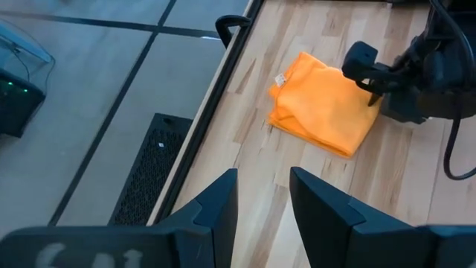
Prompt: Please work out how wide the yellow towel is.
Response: 21.3 cm

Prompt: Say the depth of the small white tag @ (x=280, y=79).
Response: 54.7 cm

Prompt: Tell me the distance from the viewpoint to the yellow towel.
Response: 48.2 cm

